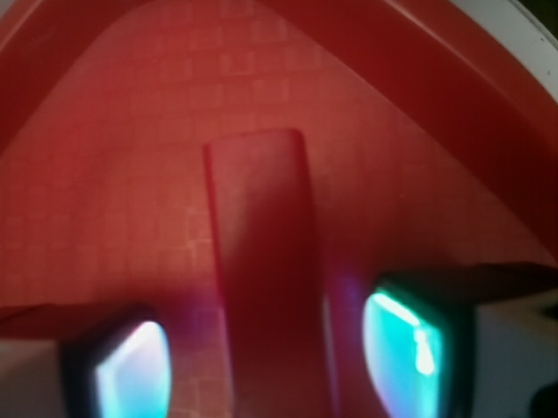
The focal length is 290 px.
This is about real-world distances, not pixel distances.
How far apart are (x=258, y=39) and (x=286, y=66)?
0.011 meters

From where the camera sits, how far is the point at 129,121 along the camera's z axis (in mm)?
75

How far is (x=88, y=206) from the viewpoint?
0.243ft

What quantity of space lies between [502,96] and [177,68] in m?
0.076

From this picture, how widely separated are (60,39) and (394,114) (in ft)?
0.299

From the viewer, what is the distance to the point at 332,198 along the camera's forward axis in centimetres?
7.1

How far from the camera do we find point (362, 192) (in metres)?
0.071

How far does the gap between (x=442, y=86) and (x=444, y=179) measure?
0.021 m

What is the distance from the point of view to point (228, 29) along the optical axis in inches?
3.01

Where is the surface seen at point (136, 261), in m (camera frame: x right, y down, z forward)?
(-0.036, 0.013, 0.072)

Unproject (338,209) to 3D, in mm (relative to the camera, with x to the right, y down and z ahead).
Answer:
(14, 0, 71)

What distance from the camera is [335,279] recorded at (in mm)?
70

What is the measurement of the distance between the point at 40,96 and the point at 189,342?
81 mm

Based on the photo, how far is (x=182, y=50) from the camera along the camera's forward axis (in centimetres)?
7.7

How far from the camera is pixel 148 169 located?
0.243 feet

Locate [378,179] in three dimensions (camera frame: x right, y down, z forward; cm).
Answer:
(2.4, -0.7, 7.1)

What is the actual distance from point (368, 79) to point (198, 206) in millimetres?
52

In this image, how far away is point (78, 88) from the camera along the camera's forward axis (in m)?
0.077
